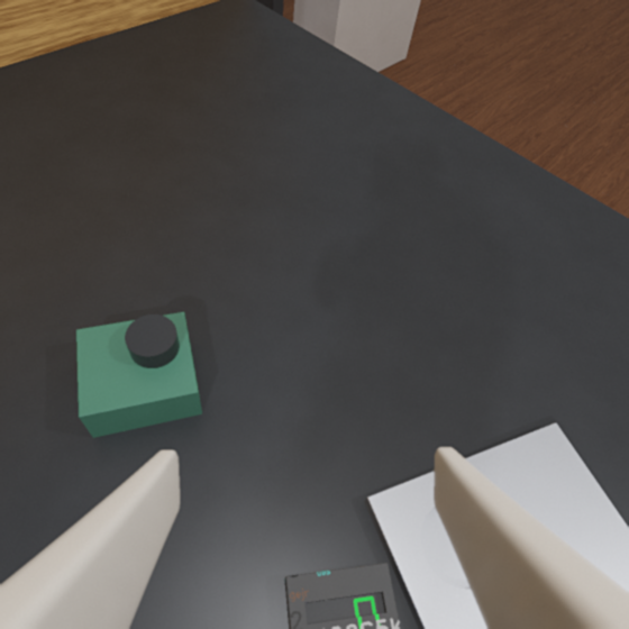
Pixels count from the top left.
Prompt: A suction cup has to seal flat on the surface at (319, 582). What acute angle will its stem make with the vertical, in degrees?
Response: 0

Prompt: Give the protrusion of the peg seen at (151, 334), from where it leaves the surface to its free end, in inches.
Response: 0.7

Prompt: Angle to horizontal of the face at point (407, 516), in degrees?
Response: 0

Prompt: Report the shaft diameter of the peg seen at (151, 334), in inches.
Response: 1.3

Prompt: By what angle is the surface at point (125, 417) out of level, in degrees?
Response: 90

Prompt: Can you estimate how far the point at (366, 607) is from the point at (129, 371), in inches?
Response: 8.3

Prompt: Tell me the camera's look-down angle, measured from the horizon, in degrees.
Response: 54

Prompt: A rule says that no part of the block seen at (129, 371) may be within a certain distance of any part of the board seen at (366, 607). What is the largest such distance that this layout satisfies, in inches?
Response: 4.9

